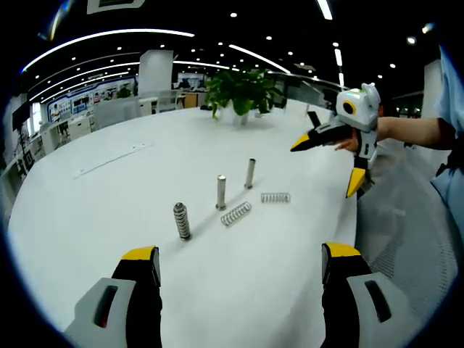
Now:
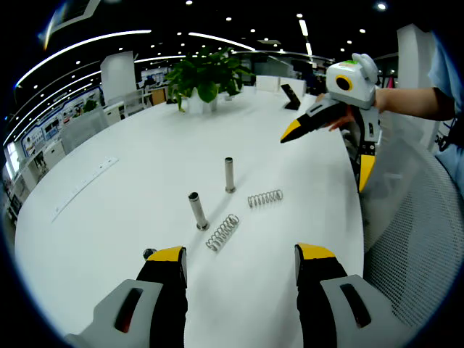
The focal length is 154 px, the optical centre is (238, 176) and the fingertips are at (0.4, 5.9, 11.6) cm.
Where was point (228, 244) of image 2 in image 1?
[239, 224]
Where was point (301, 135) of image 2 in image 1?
[308, 147]
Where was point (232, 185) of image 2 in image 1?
[250, 183]
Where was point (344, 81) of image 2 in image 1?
[348, 106]
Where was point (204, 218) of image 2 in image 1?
[223, 201]
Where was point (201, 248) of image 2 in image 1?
[215, 222]
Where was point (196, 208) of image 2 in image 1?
[221, 189]
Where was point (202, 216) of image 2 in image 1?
[223, 198]
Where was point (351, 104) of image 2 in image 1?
[354, 126]
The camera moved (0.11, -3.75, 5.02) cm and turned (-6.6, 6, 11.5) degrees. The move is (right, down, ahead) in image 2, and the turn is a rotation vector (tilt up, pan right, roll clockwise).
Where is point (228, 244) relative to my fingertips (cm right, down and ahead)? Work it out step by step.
Same point in image 1: (239, 224)
Lens distortion: too large to triangulate
Depth ≈ 17.5 cm
Right of the camera ≈ -1.2 cm
Down from the camera ≈ 8.3 cm
Offset = (right, down, depth) - fingertips = (-1.2, 8.3, 17.5) - (0.4, 5.9, 11.6) = (-1.6, 2.4, 5.9) cm
Between the fingers? no
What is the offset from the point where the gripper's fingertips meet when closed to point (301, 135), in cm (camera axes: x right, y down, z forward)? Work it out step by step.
Same point in image 1: (308, 147)
Lens distortion: too large to triangulate
Depth ≈ 24.6 cm
Right of the camera ≈ 10.9 cm
Down from the camera ≈ -7.2 cm
Offset = (right, down, depth) - fingertips = (10.9, -7.2, 24.6) - (0.4, 5.9, 11.6) = (10.5, -13.1, 13.0) cm
Between the fingers? no
